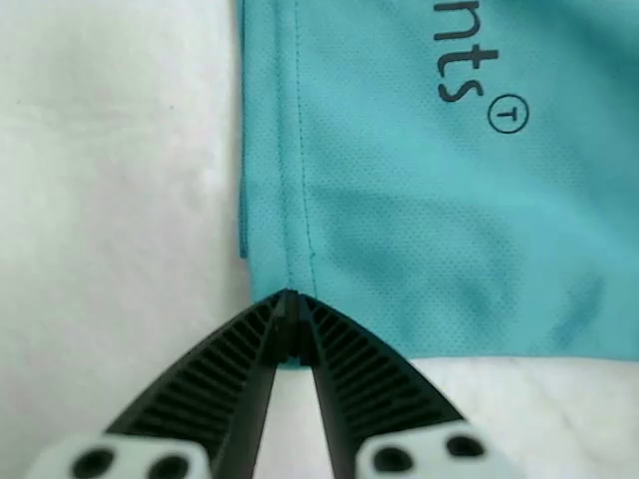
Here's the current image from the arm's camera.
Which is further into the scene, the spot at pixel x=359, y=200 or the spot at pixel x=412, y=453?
the spot at pixel x=359, y=200
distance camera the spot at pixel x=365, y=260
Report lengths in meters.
0.137 m
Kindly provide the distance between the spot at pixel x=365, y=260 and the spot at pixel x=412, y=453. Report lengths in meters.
0.071 m
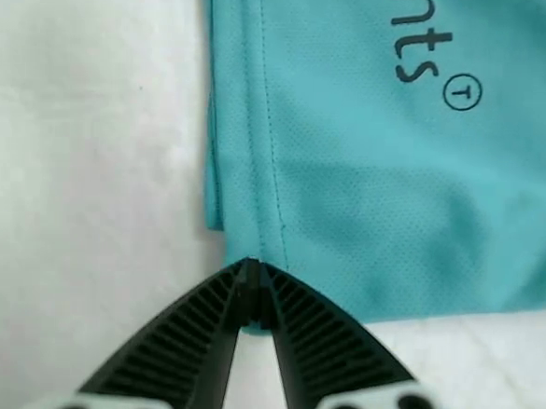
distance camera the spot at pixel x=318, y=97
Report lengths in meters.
0.138 m
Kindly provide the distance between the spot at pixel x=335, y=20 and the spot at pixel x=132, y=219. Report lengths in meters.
0.095 m
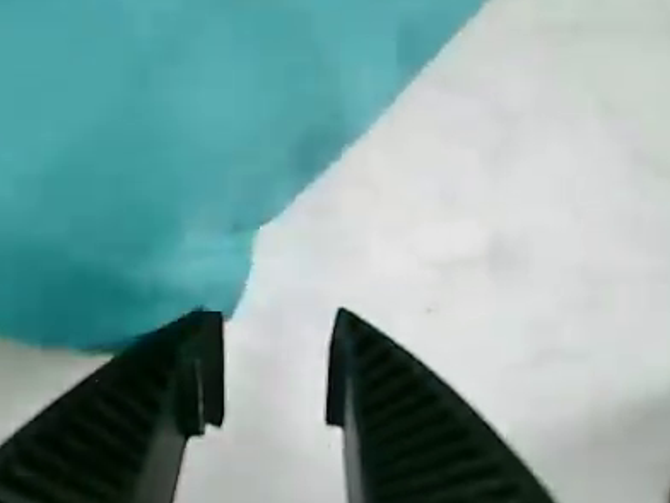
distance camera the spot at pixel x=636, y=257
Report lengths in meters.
0.173 m
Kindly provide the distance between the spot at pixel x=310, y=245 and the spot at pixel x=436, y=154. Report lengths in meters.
0.028 m
